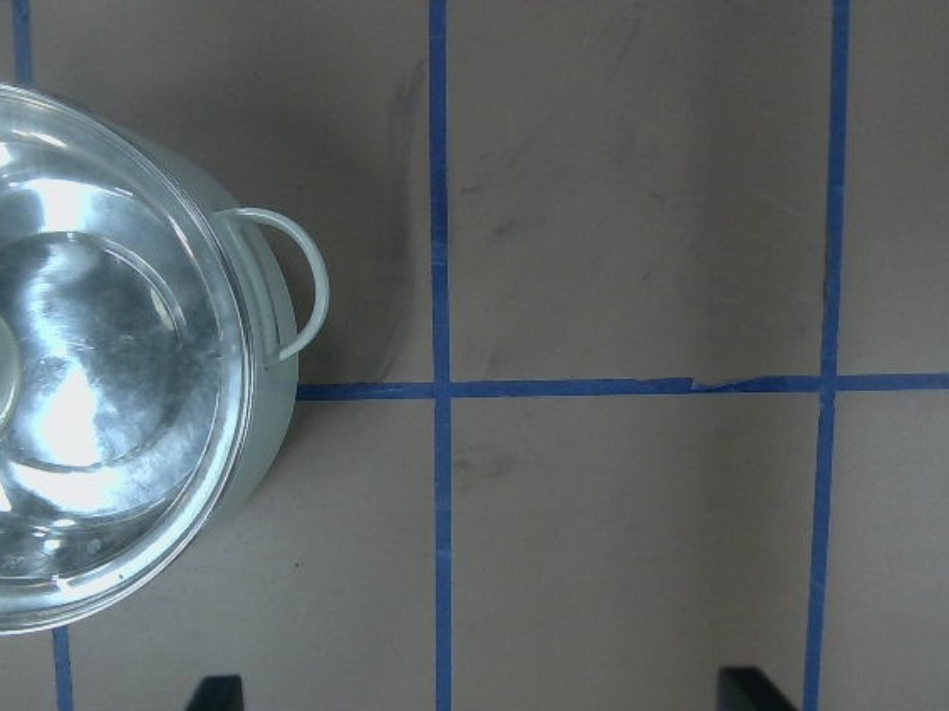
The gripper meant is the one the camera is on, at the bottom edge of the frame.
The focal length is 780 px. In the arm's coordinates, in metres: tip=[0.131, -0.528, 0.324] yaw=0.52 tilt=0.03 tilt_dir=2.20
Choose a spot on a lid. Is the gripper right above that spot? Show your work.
Lid: at (93, 421)
Going straight down, the gripper lands at: (439, 464)
Error right in the image ≈ -0.177 m
Error up in the image ≈ 0.037 m
Image right, in the arm's axes = (cos(yaw), sin(yaw)) = (cos(0.52), sin(0.52)) = (0.868, 0.497)
Image up, in the arm's axes = (-sin(yaw), cos(yaw)) = (-0.497, 0.868)
Move = error right × image right + error up × image up = -0.177 × (0.868, 0.497) + 0.037 × (-0.497, 0.868) = (-0.172, -0.056) m
Goal = tip + move = (0.131, -0.528) + (-0.172, -0.056) = (-0.041, -0.584) m
Length of the move = √((-0.172)² + (-0.056)²) = 0.181 m
Lined up (within 0.02 m)? 0.181 ≥ 0.02, so no
